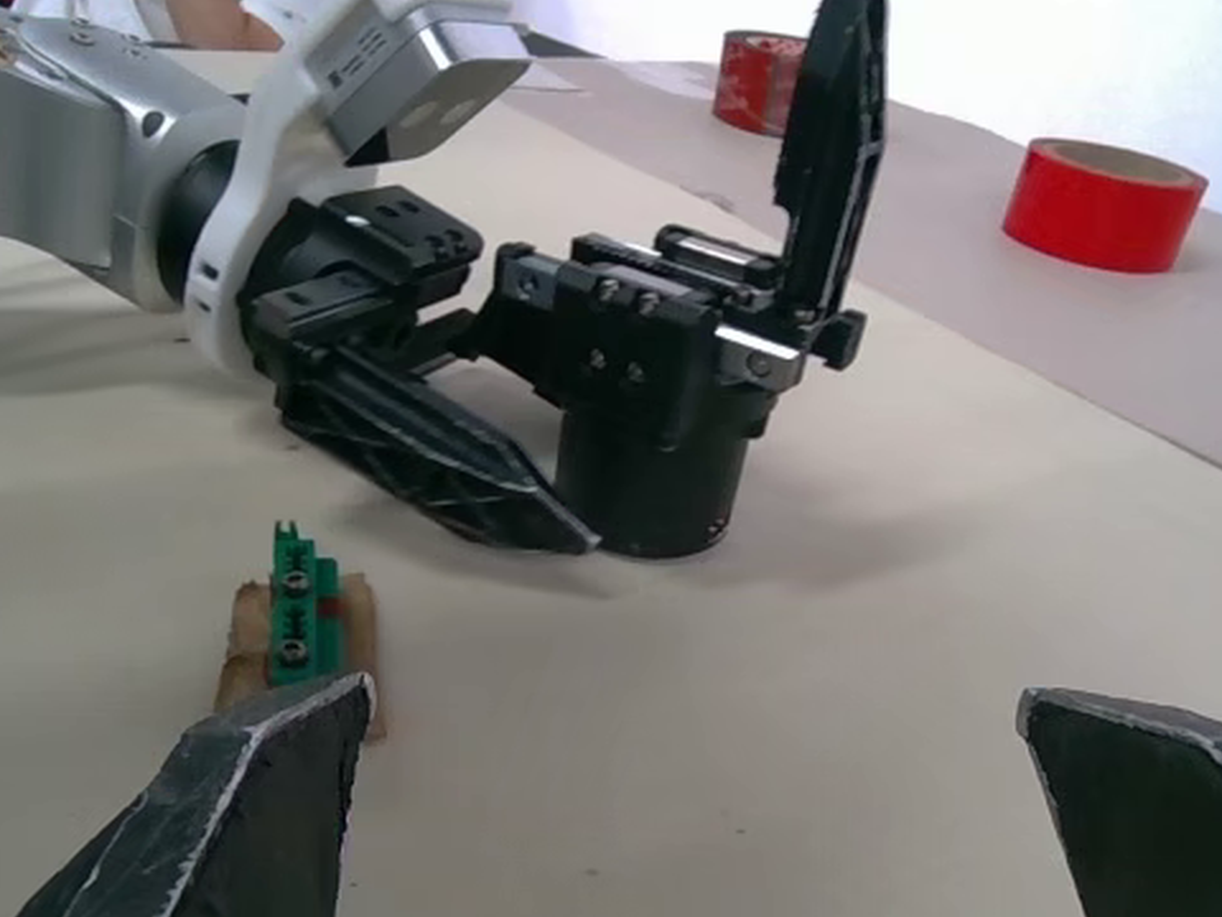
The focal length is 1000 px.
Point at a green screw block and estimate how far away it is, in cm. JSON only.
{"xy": [309, 610], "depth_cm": 19.8}
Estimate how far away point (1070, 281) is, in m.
0.494
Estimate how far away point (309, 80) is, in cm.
21.9
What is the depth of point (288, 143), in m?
0.226
